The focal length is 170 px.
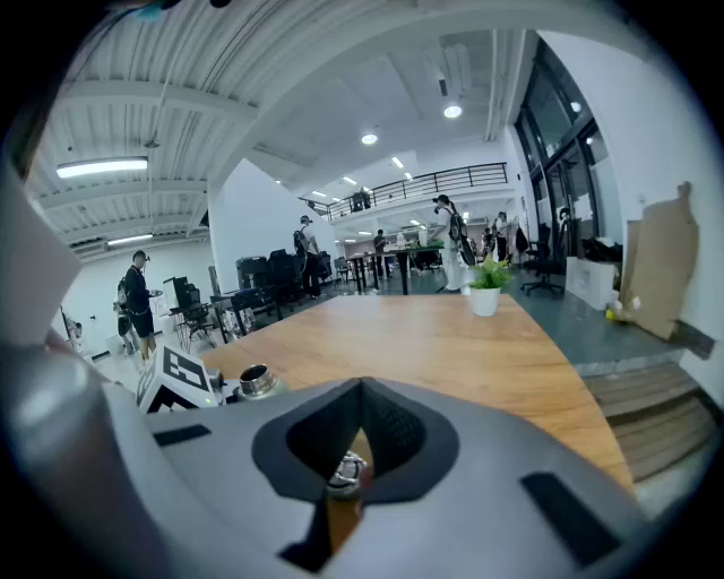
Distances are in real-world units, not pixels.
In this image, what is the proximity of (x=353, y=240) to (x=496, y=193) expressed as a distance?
15.428 ft

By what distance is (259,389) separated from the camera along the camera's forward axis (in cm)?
16.3

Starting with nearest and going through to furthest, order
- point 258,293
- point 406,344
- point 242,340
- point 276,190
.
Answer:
point 406,344 < point 242,340 < point 258,293 < point 276,190

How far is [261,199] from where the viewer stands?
2691 millimetres

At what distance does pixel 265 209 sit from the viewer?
2.787 meters

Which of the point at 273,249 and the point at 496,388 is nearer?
the point at 496,388

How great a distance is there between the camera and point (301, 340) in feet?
1.717

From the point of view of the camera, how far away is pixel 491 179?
3.745 meters

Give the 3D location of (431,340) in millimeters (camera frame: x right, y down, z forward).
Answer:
(180, 128, 424)

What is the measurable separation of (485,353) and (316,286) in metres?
3.507

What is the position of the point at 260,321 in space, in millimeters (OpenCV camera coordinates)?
(-1452, 412, 2191)

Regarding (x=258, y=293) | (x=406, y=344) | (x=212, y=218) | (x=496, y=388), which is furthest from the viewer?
(x=212, y=218)

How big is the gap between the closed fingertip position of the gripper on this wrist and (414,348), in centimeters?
33.4

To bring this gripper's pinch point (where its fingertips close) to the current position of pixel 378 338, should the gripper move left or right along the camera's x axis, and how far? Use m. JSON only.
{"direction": "right", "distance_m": 0.051}

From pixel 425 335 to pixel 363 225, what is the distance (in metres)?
5.653

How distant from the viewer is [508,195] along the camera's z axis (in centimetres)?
362.2

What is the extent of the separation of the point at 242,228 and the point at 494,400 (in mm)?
3394

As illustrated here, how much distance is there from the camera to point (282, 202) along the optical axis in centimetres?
314.5

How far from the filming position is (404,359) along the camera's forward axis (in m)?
0.366

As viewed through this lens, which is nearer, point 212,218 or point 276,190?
point 212,218

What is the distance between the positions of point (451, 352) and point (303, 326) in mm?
535

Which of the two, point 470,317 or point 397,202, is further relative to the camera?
point 397,202

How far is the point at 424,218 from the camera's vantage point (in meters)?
5.227

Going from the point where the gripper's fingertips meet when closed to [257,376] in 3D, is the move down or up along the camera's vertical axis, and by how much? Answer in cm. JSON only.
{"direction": "down", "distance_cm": 5.6}

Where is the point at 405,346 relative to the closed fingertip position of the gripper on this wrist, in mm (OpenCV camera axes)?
(115, 85, 311)

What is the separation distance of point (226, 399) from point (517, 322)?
68.6 cm

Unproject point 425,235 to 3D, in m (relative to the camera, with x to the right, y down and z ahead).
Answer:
(0.627, -0.570, 1.606)
